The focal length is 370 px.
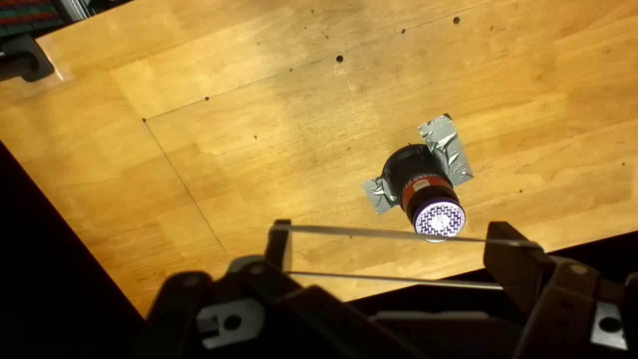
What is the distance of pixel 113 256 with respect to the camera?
65.6 centimetres

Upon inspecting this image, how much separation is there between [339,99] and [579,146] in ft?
1.26

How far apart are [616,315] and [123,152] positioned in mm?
605

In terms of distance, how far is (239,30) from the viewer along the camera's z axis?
48.0cm

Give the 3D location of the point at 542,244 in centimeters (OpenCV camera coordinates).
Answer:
(39.8, 11.3, 65.7)

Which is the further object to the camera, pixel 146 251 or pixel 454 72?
pixel 146 251

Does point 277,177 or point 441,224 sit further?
point 277,177

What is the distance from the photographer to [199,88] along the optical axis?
516mm

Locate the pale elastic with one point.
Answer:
[359,232]

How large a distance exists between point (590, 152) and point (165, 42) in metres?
0.65

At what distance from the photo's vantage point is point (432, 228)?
0.47 metres

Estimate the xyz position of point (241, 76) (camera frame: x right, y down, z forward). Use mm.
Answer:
(-109, -146, 508)

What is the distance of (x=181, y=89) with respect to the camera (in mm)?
517

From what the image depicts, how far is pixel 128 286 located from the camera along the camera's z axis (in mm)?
690

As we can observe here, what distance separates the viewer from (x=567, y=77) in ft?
1.70

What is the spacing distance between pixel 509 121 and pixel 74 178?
0.68 m

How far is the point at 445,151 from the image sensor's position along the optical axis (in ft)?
1.86

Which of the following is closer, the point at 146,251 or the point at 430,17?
the point at 430,17
